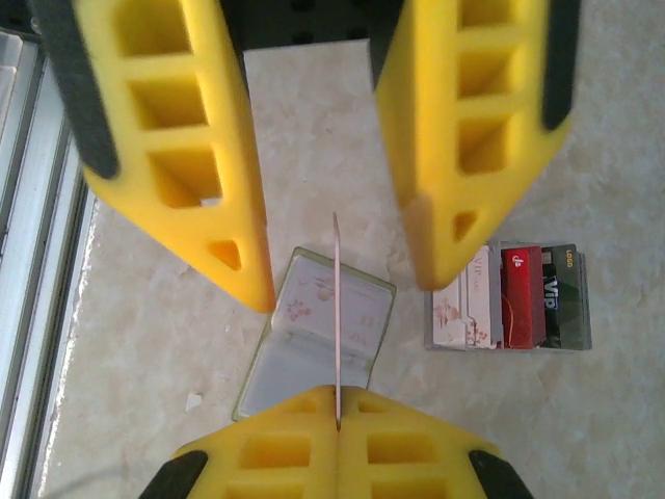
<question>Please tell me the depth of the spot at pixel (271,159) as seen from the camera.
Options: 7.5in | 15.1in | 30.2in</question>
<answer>15.1in</answer>
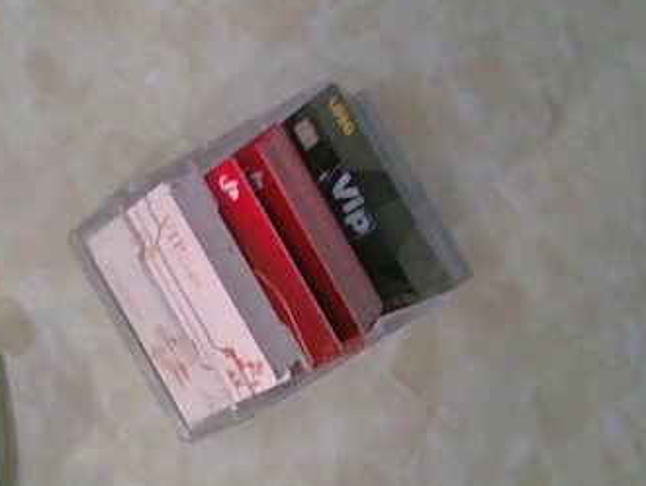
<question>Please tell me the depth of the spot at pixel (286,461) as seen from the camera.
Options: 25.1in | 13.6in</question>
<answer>13.6in</answer>
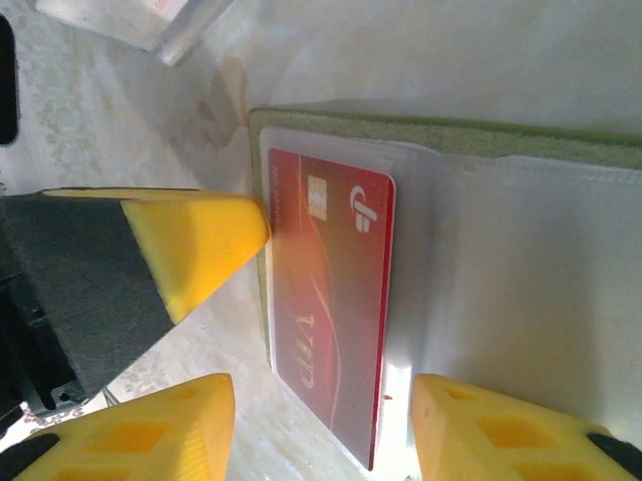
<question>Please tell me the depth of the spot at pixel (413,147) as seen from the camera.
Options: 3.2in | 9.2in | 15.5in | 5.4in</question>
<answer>3.2in</answer>
